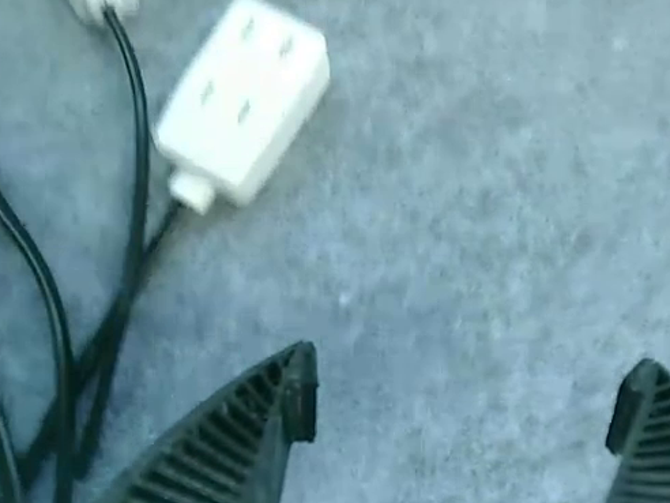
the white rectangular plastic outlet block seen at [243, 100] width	3.3 centimetres.
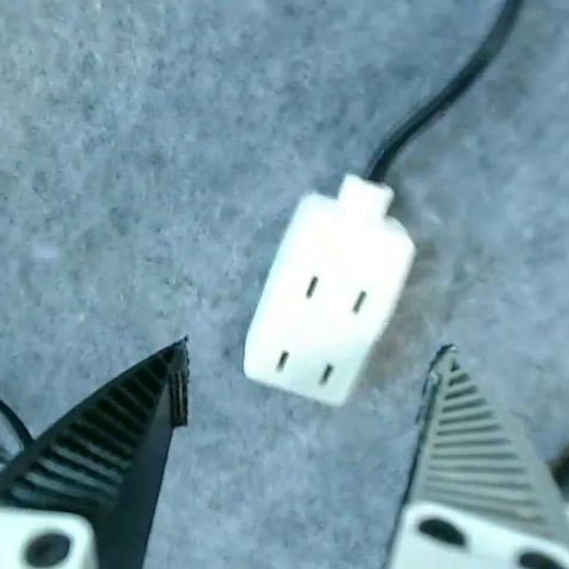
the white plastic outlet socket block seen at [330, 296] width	3.1 centimetres.
